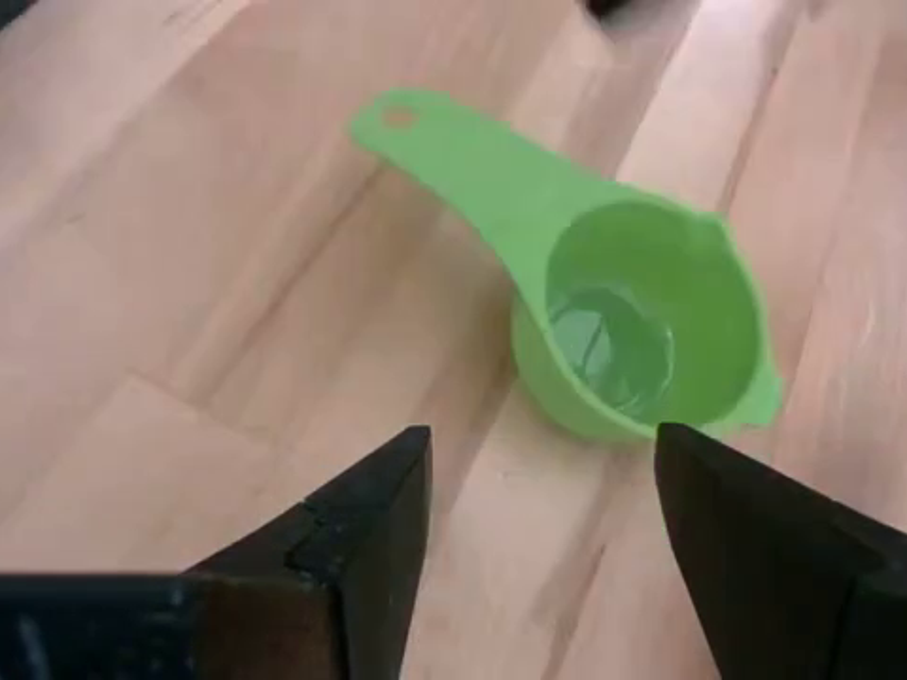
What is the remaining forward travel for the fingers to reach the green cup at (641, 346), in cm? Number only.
8.9
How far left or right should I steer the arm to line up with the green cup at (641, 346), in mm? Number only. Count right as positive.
41
